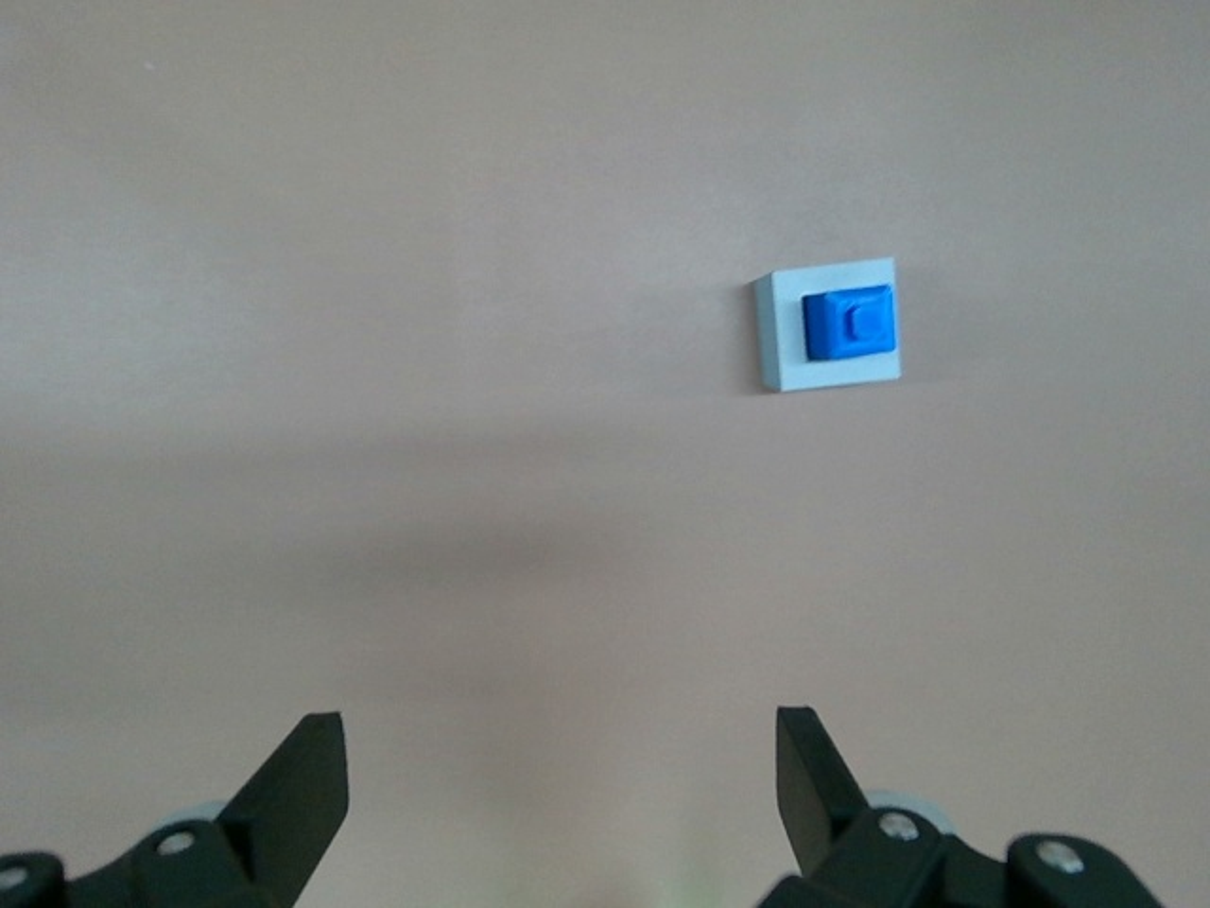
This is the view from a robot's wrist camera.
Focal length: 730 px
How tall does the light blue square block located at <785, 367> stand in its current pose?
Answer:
3.1 in
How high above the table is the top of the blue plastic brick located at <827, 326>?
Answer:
4.2 in
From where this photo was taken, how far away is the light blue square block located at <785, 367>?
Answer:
22.0 in
